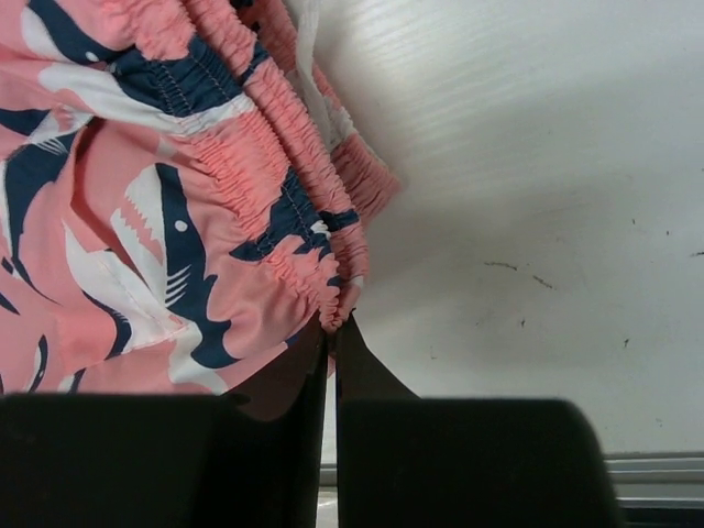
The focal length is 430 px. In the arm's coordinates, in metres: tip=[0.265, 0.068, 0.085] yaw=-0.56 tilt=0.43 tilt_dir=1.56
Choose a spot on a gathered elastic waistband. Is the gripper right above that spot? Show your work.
Gathered elastic waistband: pixel (297, 198)
Where the gripper would land: (376, 229)
Gap right in the picture ≈ -0.014 m
Gap up in the picture ≈ 0.040 m
Picture right, in the arm's axes = (cos(yaw), sin(yaw)) = (cos(-0.56), sin(-0.56)) = (0.847, -0.531)
Picture up, in the arm's axes = (-sin(yaw), cos(yaw)) = (0.531, 0.847)
Move = gap right * picture right + gap up * picture up = -0.014 * (0.847, -0.531) + 0.040 * (0.531, 0.847) = (0.009, 0.041) m
Target = tip + move = (0.265, 0.068) + (0.009, 0.041) = (0.274, 0.109) m
Distance to move = sqrt(0.009^2 + 0.041^2) = 0.042 m
Lined up (within 0.02 m)? 0.042 >= 0.02, so no
